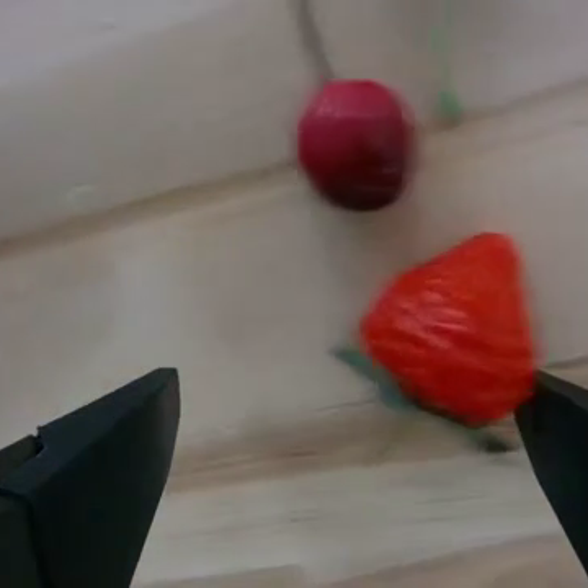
I'm curious how wide the strawberry at (445, 327) is. Give it in inches. Roughly is fine. About 1 inch, judging by the image.
What's the distance from my viewpoint to the strawberry at (445, 327), in inches? Roughly is fine. Close to 3 inches.
